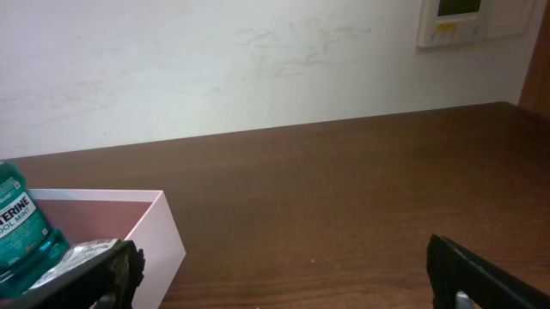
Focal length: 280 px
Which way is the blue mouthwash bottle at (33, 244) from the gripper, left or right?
Left
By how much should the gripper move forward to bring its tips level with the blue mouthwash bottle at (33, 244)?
Around 6.1 in
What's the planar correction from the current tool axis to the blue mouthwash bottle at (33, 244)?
10.2 in left; 5.6 in down
